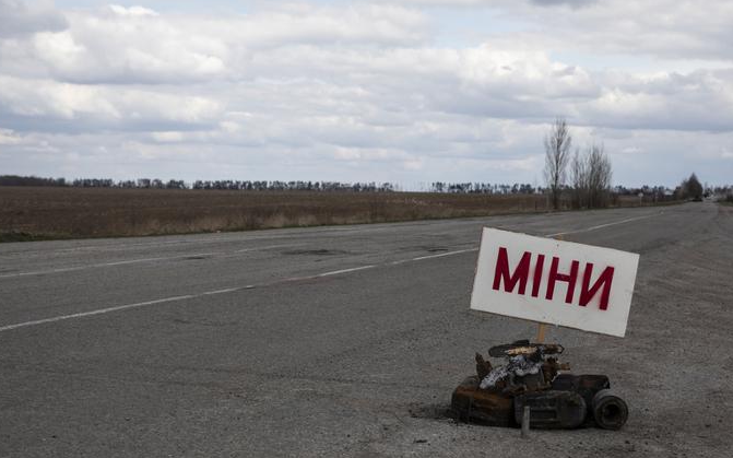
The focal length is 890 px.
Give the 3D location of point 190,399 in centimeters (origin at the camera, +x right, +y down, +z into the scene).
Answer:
(-123, 119, 627)

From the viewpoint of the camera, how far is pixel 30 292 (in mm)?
11732

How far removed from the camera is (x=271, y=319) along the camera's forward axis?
32.3 feet

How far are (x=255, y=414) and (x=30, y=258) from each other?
40.8 ft

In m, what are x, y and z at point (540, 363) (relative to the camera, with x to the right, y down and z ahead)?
(1.19, 0.92, 6.07)

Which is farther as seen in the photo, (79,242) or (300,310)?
(79,242)

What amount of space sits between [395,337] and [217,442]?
12.8ft

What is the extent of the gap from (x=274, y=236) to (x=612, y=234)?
1116 centimetres

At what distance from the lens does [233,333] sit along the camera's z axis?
8.92 m

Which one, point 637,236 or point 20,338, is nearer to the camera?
point 20,338

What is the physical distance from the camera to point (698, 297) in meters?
13.0

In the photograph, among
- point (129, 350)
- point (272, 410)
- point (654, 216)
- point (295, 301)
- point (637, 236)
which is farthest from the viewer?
point (654, 216)

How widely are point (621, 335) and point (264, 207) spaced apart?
6443 centimetres

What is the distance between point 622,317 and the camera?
6.10 meters

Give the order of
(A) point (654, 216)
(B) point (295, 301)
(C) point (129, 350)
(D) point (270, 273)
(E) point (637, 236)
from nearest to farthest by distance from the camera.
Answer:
(C) point (129, 350) → (B) point (295, 301) → (D) point (270, 273) → (E) point (637, 236) → (A) point (654, 216)

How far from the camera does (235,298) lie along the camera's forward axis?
1147 centimetres

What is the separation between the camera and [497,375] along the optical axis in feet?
20.0

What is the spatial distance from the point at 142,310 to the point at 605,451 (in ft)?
20.8

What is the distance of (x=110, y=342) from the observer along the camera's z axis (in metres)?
8.31

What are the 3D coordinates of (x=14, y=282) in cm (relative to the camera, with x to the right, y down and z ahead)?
(-494, 76, 1281)

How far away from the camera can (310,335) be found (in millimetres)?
8958

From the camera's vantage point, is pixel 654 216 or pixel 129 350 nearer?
pixel 129 350

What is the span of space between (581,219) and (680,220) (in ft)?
16.7
